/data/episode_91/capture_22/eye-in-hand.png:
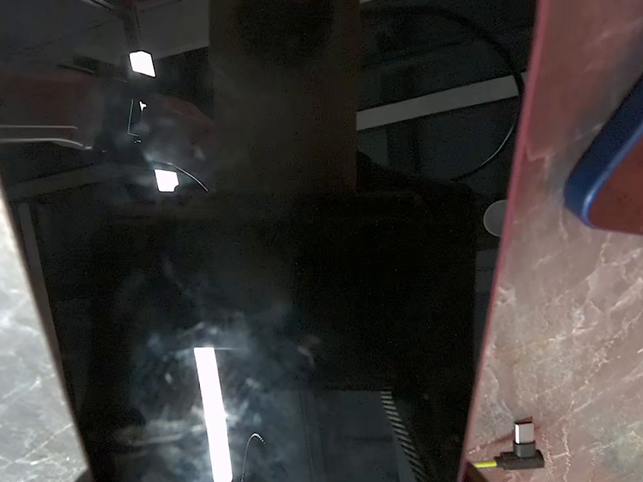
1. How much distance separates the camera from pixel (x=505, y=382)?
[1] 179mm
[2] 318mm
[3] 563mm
[1] 179mm
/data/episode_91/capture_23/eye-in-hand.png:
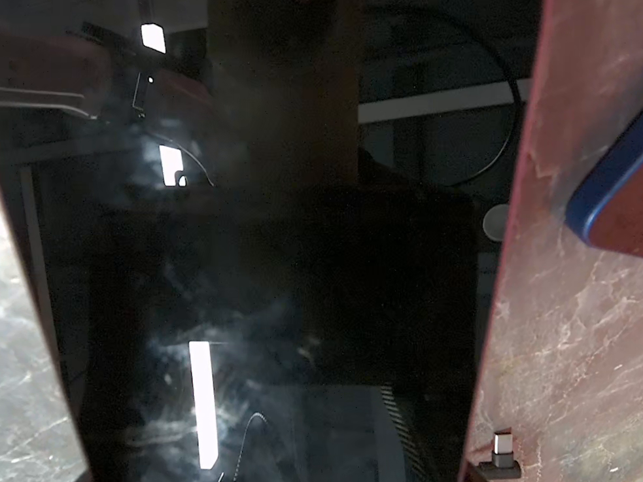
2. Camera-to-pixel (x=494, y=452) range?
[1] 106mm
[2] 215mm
[2] 215mm
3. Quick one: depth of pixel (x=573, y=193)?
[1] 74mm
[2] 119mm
[2] 119mm
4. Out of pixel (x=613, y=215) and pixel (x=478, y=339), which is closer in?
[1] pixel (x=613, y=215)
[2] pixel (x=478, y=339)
[2] pixel (x=478, y=339)
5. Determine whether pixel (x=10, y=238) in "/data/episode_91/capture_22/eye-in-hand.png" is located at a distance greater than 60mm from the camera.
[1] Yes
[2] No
[1] Yes
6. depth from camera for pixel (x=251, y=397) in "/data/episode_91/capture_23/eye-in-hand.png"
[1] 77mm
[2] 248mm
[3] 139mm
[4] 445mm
[1] 77mm
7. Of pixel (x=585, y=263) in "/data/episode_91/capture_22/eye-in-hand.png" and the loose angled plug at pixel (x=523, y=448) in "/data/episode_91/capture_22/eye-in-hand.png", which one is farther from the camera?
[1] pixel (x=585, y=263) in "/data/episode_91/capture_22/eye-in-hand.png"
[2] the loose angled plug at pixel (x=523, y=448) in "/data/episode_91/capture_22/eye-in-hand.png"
[2] the loose angled plug at pixel (x=523, y=448) in "/data/episode_91/capture_22/eye-in-hand.png"
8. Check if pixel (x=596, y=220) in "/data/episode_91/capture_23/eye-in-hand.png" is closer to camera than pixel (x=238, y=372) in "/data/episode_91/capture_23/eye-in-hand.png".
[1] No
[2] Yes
[1] No
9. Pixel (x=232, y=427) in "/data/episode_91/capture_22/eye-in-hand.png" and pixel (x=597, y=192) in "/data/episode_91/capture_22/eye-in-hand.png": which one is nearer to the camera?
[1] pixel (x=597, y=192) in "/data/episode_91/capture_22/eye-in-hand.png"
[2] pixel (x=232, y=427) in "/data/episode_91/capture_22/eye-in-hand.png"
[2] pixel (x=232, y=427) in "/data/episode_91/capture_22/eye-in-hand.png"
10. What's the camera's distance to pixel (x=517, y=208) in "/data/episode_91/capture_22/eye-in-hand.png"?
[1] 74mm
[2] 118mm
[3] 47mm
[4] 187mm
[2] 118mm
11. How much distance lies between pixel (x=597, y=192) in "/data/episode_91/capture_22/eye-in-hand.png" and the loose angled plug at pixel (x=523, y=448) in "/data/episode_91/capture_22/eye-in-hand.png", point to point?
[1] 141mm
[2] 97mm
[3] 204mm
[1] 141mm
